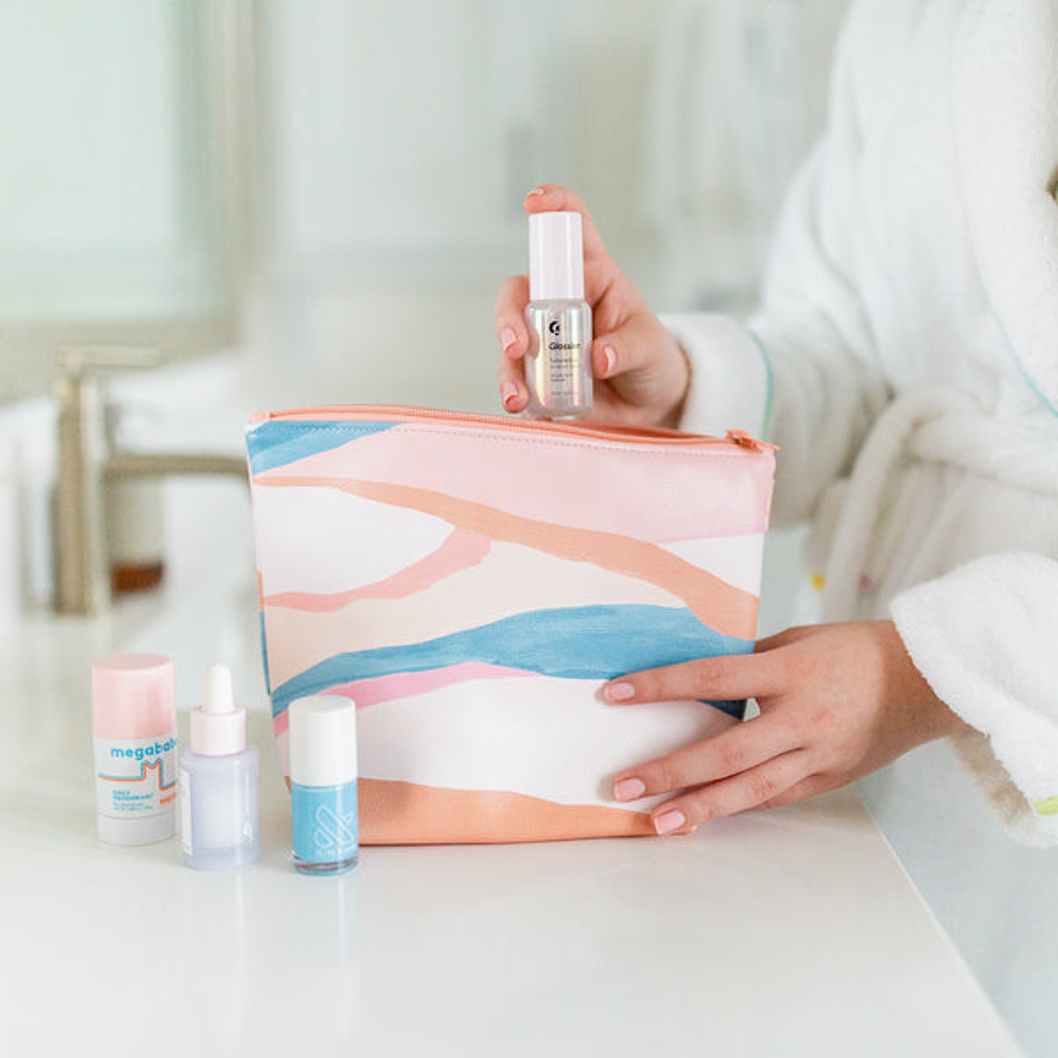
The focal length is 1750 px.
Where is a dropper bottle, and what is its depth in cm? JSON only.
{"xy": [219, 782], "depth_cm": 73.6}
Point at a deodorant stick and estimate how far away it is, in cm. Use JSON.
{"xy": [134, 748], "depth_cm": 76.9}
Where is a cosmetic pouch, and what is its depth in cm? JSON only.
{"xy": [501, 603], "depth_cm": 76.0}
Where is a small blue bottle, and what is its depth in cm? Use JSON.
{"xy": [323, 785], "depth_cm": 73.0}
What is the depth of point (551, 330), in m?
0.811
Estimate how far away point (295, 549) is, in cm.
75.9
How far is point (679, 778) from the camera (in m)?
0.772
